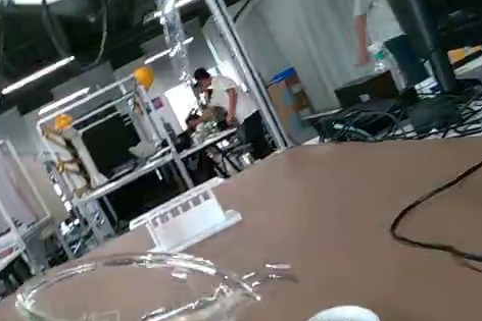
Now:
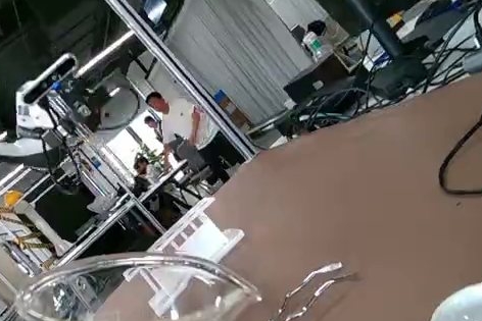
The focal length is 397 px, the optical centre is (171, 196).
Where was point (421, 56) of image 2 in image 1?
[465, 99]
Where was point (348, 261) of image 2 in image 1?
[296, 265]
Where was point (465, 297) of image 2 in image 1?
[335, 310]
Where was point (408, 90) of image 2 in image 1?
[433, 130]
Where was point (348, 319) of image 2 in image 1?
[271, 307]
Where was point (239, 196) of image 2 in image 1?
[255, 182]
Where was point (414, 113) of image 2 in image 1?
[420, 155]
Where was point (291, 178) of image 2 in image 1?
[300, 181]
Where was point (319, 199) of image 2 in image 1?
[309, 207]
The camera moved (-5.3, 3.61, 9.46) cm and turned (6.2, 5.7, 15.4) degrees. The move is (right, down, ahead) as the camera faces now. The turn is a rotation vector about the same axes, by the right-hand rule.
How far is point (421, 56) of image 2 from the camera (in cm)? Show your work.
In image 1: (465, 99)
Lens distortion: small
Without the rotation = (465, 99) rotated by (-6.2, -5.7, -15.4) degrees = (374, 85)
Disparity in x = 374 - 421 = -47 px
Pixels from centre = 374 - 171 = 203 px
Depth = (focal length * move right - pixels from centre * move ahead) / disparity = (397 * (-5.3) - 203 * 9.46) / (-47) = (-2104.1 - 1920.38) / (-47) = -4024.48 / (-47) = 85.6 cm
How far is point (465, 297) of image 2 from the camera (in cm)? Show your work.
In image 1: (335, 310)
Lens distortion: small
Without the rotation = (335, 310) rotated by (-6.2, -5.7, -15.4) degrees = (325, 309)
Disparity in x = 325 - 465 = -140 px
Pixels from centre = 325 - 171 = 154 px
Depth = (focal length * move right - pixels from centre * move ahead) / disparity = (397 * (-5.3) - 154 * 9.46) / (-140) = (-2104.1 - 1456.84) / (-140) = -3560.94 / (-140) = 25.4 cm
